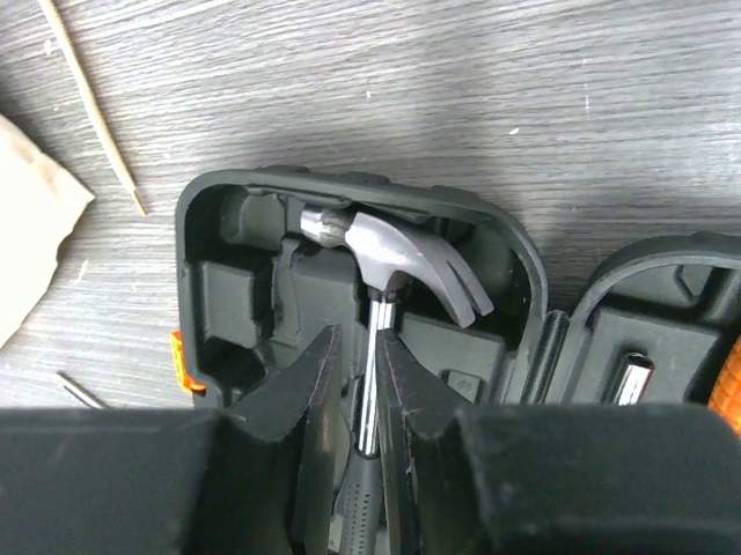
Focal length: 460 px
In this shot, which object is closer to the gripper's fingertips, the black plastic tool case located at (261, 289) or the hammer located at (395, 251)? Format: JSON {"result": "hammer"}
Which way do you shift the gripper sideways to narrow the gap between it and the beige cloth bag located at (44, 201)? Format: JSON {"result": "left"}
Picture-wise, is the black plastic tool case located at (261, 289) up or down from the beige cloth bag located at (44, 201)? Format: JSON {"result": "down"}
